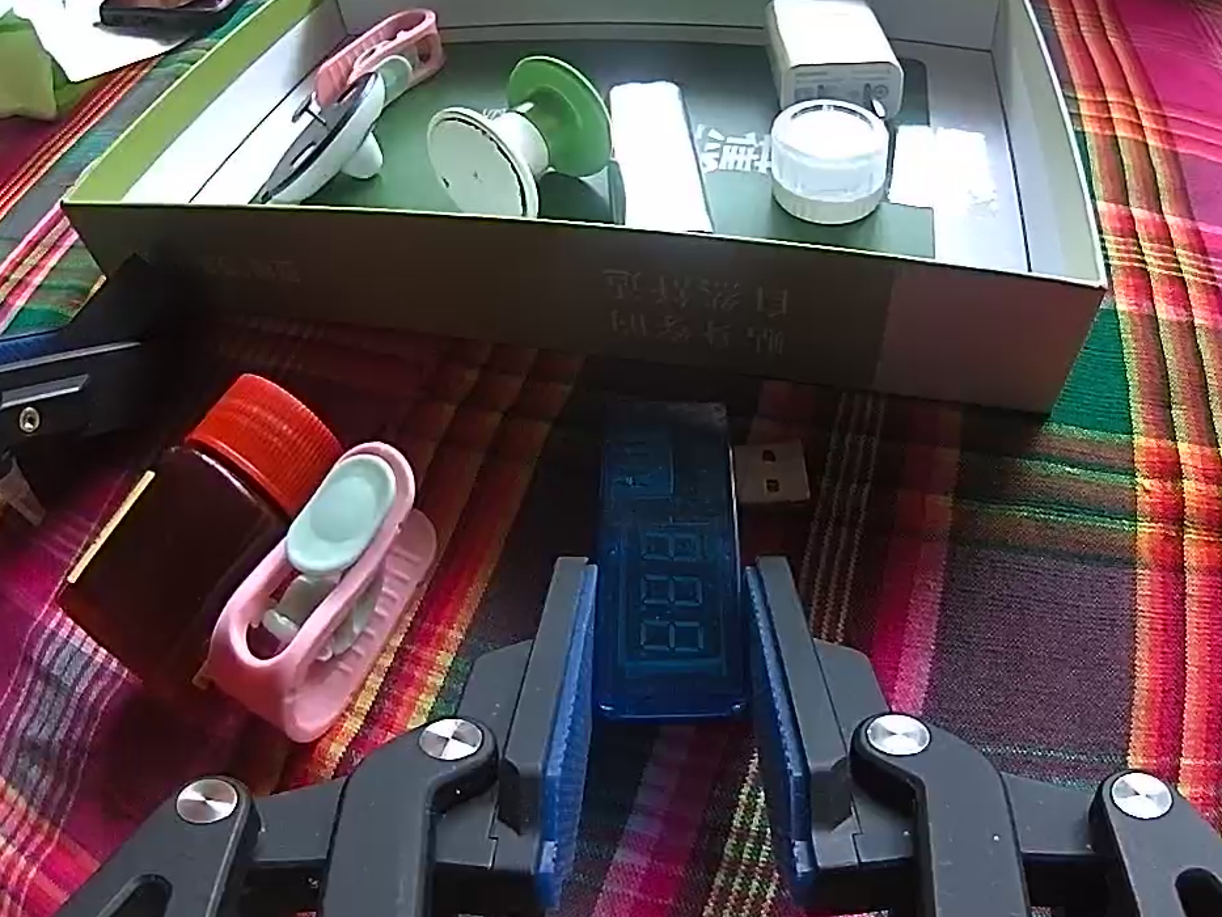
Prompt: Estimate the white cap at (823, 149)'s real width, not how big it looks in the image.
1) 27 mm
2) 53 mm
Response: 1

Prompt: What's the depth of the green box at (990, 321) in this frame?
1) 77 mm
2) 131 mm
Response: 2

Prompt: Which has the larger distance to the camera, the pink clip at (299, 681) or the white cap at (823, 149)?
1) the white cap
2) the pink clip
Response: 1

